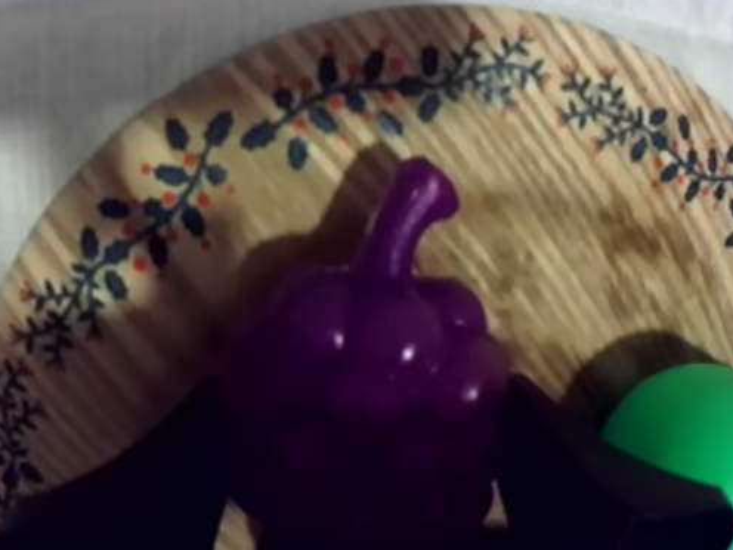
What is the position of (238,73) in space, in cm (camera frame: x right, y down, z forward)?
(-3.1, -4.9, 13.0)

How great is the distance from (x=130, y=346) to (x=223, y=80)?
72 millimetres

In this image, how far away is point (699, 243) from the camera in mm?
166

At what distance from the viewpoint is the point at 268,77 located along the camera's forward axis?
13.2cm

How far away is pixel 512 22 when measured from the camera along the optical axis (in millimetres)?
139

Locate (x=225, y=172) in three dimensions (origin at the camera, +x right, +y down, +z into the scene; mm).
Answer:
(-34, -25, 135)

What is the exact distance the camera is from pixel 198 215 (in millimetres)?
136

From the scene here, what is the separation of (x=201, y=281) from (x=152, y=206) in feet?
0.075

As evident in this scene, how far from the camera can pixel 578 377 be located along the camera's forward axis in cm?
17.2

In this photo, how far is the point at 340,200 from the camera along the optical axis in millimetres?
143

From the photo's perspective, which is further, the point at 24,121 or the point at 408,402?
the point at 24,121

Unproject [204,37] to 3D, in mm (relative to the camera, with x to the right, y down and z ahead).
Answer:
(-42, -62, 136)

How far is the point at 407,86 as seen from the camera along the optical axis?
5.47 inches

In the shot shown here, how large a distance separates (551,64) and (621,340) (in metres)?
0.090

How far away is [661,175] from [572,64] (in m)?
0.045

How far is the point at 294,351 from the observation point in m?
0.107

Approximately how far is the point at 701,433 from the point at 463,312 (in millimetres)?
82

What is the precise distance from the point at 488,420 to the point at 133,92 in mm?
117

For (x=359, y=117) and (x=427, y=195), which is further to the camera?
(x=359, y=117)

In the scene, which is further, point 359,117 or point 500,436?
point 359,117

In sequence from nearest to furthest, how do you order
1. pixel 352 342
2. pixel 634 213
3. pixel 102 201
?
pixel 352 342 < pixel 102 201 < pixel 634 213

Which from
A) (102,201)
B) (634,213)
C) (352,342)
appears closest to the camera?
(352,342)

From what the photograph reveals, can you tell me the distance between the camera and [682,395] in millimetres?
144
